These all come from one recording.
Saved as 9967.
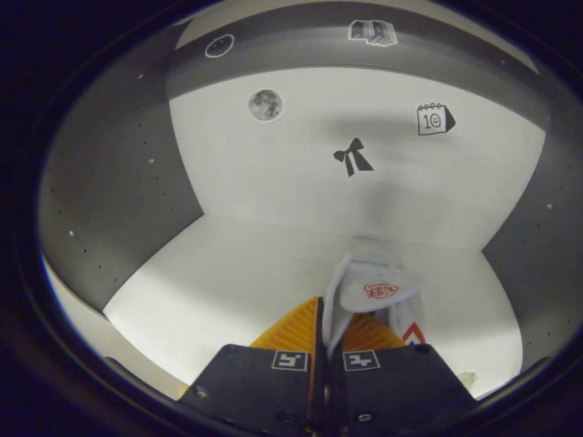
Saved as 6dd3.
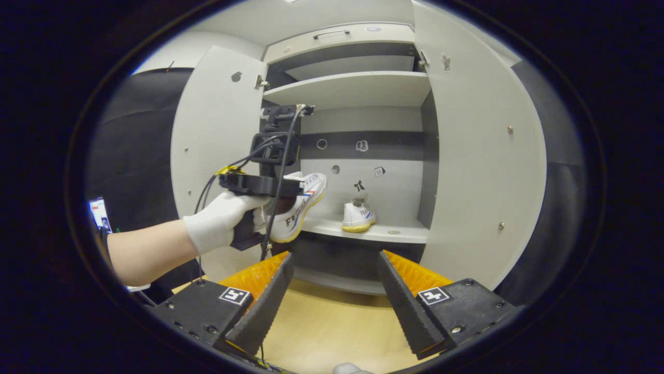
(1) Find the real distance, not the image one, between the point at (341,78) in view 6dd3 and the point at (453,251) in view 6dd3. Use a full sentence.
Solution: The direct distance between the point at (341,78) in view 6dd3 and the point at (453,251) in view 6dd3 works out to 19.0 in.
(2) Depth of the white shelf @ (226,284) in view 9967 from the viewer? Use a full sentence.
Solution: The depth at the white shelf @ (226,284) in view 9967 is 7.9 in.
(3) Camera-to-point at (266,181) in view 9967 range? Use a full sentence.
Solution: In camera coordinates, the point at (266,181) in view 9967 has a depth of 9.6 in.
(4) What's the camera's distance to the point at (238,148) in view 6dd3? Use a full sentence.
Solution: The distance from the camera to the point at (238,148) in view 6dd3 is 14.6 in.
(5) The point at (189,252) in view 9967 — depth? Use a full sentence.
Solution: The point at (189,252) in view 9967 lies at roughly 10.0 in from the camera.
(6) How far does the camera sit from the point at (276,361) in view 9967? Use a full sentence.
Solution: The range from the camera to the point at (276,361) in view 9967 is 2.3 in.
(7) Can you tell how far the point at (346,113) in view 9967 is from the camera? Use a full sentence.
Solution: The photo places the point at (346,113) in view 9967 at a depth of 6.0 in.
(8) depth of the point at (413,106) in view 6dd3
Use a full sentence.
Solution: Along the camera's viewing axis, the point at (413,106) in view 6dd3 is 19.2 in out.
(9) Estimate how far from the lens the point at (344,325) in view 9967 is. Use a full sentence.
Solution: Measured from the camera, the point at (344,325) in view 9967 is 3.7 in away.
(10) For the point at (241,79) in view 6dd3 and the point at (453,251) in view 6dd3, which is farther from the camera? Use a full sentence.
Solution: For the point at (241,79) in view 6dd3 versus the point at (453,251) in view 6dd3, the deeper object is the point at (241,79) in view 6dd3.
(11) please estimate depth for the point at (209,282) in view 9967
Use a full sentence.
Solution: The distance between the lens and the point at (209,282) in view 9967 is 8.0 in.
